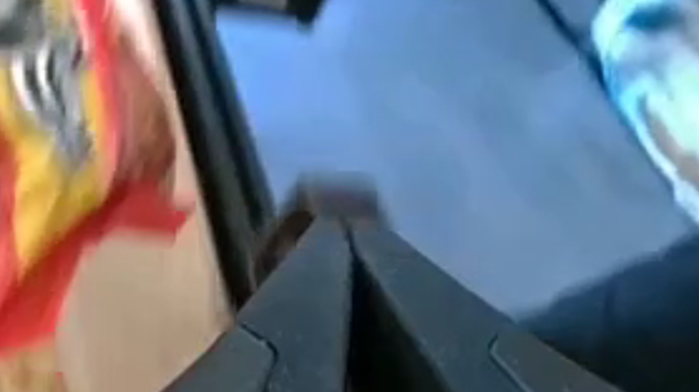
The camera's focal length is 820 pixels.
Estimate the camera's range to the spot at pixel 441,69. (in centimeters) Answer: Around 213 cm.
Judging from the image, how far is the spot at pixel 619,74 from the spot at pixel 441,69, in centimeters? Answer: Around 63 cm.
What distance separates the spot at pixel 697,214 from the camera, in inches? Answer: Around 89 in.
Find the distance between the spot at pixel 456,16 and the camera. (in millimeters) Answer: Around 2372 mm.
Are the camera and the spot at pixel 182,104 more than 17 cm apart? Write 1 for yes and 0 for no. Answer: 1
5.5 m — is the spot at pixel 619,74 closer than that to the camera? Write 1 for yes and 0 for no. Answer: 1
